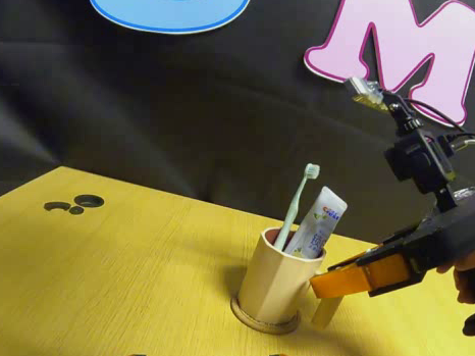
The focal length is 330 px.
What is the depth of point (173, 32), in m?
0.457
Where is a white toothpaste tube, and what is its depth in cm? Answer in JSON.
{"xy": [317, 226], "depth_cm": 33.0}
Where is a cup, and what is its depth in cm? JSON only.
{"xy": [280, 272], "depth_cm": 32.7}
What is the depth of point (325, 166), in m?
0.583
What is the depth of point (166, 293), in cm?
37.1
